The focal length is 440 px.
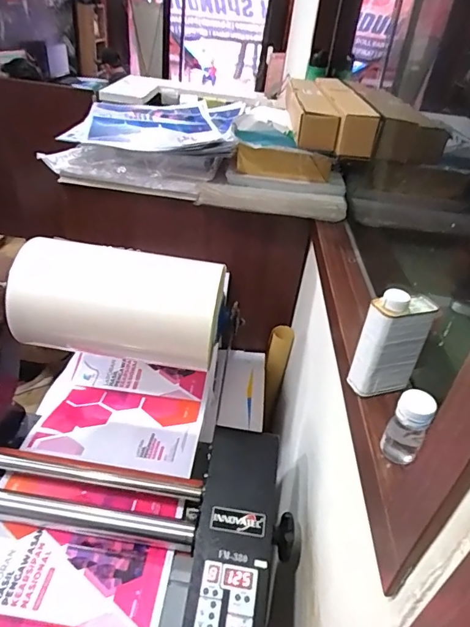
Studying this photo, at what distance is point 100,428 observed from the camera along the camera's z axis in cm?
88.5

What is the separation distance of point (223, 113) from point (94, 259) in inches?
31.61

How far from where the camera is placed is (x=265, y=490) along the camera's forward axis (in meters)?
0.68

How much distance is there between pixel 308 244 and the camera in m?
1.06

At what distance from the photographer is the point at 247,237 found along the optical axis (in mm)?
1073

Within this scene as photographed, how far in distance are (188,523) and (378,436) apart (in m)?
0.39

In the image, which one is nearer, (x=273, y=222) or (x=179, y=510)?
(x=179, y=510)

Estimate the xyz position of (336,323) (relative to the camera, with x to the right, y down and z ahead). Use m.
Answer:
(0.161, 0.016, 0.692)

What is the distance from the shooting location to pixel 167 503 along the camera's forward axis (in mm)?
753

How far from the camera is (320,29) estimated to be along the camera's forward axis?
1472 millimetres

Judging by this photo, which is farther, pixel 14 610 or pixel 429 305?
pixel 14 610

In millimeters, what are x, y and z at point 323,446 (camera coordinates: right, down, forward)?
(158, 237, 776)

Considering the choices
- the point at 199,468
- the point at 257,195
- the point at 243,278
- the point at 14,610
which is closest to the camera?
the point at 14,610

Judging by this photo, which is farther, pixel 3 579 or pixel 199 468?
pixel 199 468

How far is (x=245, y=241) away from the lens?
108.4cm

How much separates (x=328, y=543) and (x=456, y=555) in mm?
367

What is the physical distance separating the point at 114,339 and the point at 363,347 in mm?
424

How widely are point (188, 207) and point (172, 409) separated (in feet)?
1.56

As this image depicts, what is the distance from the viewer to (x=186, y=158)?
956mm

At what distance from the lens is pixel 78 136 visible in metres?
0.94

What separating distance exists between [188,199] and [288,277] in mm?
323

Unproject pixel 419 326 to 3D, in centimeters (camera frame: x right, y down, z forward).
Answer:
(20.1, 1.4, 47.5)

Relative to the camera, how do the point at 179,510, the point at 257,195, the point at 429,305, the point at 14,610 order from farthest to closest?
1. the point at 257,195
2. the point at 179,510
3. the point at 14,610
4. the point at 429,305
